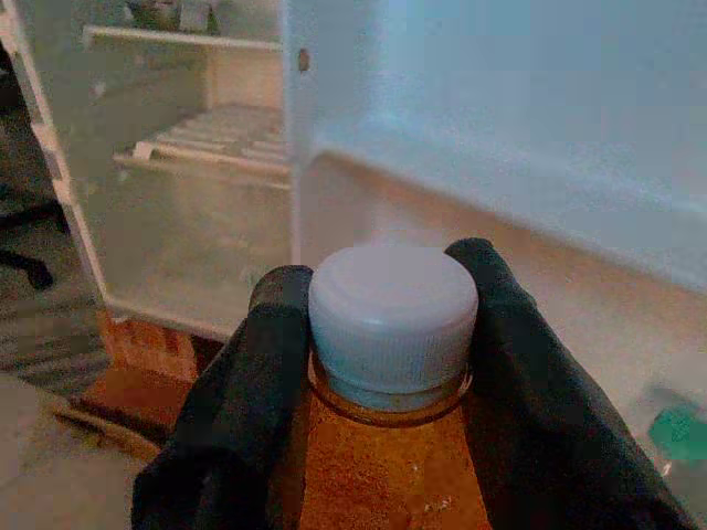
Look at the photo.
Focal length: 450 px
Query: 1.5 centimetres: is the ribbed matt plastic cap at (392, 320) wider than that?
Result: Yes.
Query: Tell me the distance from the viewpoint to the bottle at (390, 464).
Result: Around 8.1 centimetres.
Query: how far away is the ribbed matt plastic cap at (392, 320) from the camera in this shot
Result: It's 6.7 centimetres away.
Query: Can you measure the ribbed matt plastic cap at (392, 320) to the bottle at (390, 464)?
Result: Looks like 3.1 centimetres.
